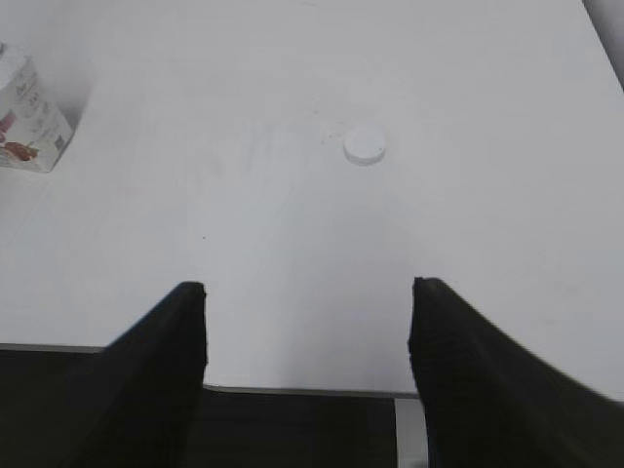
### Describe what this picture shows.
A white tabletop with a small round white object on it and a patterned white item at the left edge, seen from above with two dark, blurry gripper fingers in the foreground.

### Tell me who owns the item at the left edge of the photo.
I can't tell from the photo who owns it.

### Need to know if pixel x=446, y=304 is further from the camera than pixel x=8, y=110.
No.

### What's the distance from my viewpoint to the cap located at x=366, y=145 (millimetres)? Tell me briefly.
Estimated at 451 mm.

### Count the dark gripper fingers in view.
Two gripper fingers.

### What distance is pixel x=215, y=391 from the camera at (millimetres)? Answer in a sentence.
Pixel x=215, y=391 sits about 337 mm away.

